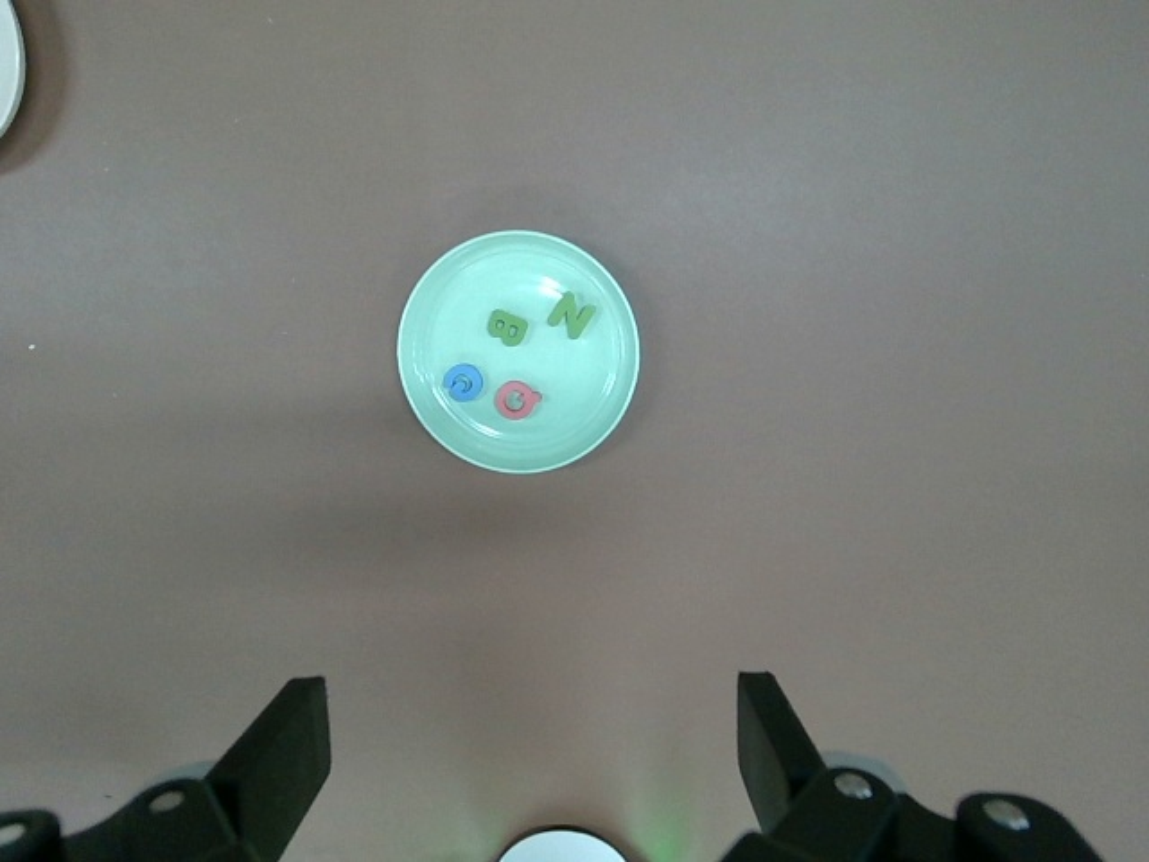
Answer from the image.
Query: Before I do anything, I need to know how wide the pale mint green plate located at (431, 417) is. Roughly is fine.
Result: Best guess: 20 centimeters.
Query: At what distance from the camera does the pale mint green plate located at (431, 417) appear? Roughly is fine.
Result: The pale mint green plate located at (431, 417) sits about 59 centimeters away.
